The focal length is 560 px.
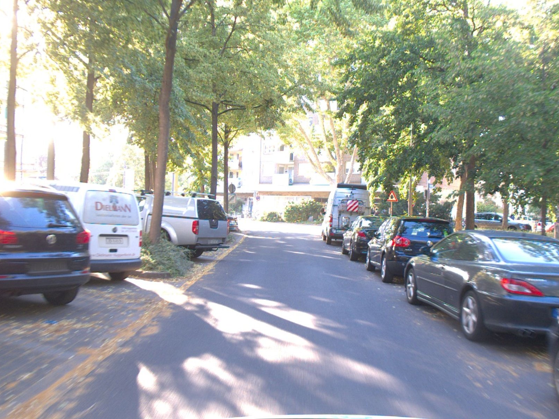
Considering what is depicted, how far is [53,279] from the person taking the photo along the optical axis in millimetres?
7399

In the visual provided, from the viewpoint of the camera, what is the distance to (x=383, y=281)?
12.6 meters

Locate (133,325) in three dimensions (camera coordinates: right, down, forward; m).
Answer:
(-1.88, 1.43, 7.37)

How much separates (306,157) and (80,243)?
1943 inches

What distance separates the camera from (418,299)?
31.1 feet

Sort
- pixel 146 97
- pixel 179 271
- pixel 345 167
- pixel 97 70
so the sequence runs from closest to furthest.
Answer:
pixel 179 271
pixel 97 70
pixel 146 97
pixel 345 167

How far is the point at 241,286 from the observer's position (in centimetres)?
1106

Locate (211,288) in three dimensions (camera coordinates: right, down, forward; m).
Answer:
(-1.29, 1.45, 10.88)

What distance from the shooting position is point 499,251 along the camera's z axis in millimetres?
6964

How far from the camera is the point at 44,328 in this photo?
7.01 meters

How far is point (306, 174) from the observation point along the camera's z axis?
69.4m

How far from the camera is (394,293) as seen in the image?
1071 cm

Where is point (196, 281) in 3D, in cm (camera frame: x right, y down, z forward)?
(-173, 144, 1185)

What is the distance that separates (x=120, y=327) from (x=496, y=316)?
463 centimetres

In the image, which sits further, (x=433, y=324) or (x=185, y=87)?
(x=185, y=87)

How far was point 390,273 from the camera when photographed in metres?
12.4

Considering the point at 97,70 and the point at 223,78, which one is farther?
the point at 223,78

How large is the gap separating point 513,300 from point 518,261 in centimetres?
75

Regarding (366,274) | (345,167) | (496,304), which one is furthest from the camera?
(345,167)

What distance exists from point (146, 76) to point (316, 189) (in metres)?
46.0

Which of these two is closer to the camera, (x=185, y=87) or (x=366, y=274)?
(x=366, y=274)

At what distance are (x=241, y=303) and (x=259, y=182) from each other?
66883 mm

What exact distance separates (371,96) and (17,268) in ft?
58.9
